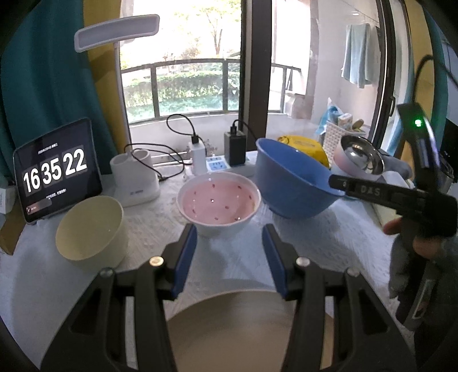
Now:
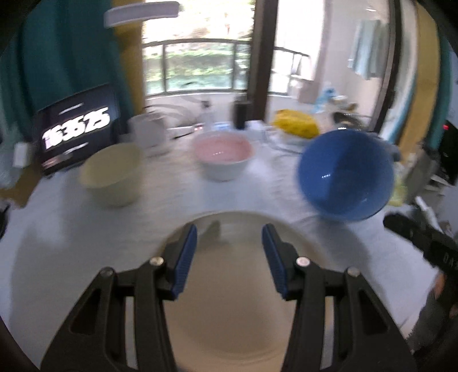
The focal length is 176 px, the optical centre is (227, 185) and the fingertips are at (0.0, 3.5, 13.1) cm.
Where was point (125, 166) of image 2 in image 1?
[105, 231]
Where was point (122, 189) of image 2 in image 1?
[105, 254]
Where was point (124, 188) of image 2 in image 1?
[106, 253]
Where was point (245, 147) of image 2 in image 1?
[245, 194]
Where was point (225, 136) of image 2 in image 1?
[221, 180]
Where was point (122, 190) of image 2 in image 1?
[104, 255]
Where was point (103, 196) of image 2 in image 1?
[83, 265]
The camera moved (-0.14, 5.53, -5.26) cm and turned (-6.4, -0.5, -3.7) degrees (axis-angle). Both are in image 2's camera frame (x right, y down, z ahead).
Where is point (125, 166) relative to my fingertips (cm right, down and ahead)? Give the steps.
In image 1: (105, 231)
Lens distortion: too large to triangulate
Depth by eye: about 29.0 cm
Right of the camera: about -19.3 cm
Down from the camera: about -3.5 cm
Offset = (right, down, depth) - fingertips = (-19.3, -3.5, 29.0) - (0.0, 3.5, 13.1) = (-19.3, -7.0, 15.9) cm
Between the fingers? no
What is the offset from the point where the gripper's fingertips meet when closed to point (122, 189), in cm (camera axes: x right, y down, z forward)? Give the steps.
In image 1: (105, 254)
Lens distortion: too large to triangulate
Depth by eye: about 21.8 cm
Right of the camera: about -14.9 cm
Down from the camera: about 0.6 cm
Offset = (right, down, depth) - fingertips = (-14.9, 0.6, 21.8) - (0.0, 3.5, 13.1) = (-14.9, -2.9, 8.7) cm
Between the fingers? no
